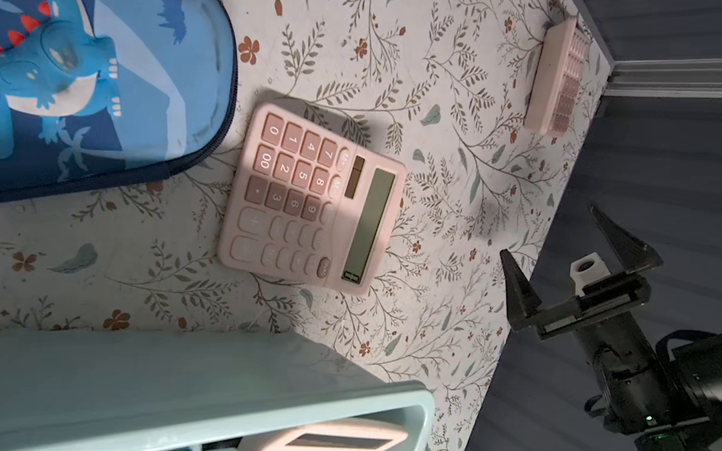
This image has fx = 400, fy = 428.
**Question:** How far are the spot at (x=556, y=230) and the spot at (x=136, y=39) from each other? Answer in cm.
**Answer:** Approximately 77cm

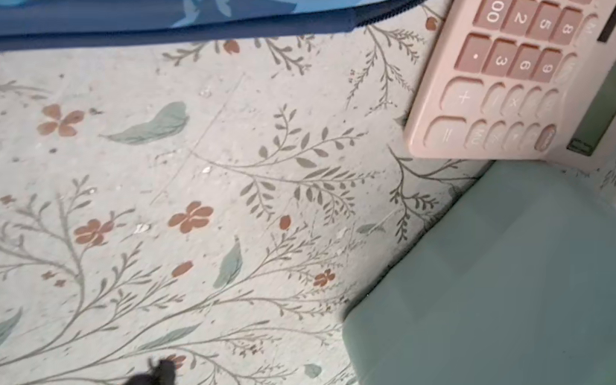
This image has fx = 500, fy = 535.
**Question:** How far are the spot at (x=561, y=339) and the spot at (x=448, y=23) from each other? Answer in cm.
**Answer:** Approximately 16cm

